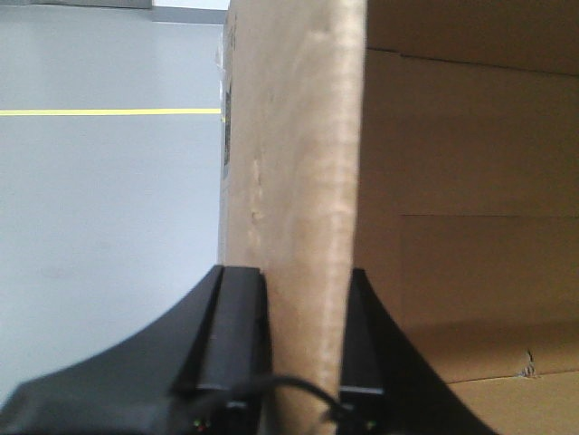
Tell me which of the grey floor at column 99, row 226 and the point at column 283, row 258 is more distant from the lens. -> The grey floor at column 99, row 226
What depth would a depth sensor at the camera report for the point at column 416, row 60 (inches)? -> 14.3 inches
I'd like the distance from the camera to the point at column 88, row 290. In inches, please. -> 53.7 inches
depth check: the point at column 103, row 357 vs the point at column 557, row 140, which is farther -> The point at column 557, row 140
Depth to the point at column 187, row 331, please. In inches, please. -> 3.2 inches
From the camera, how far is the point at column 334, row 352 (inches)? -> 2.9 inches
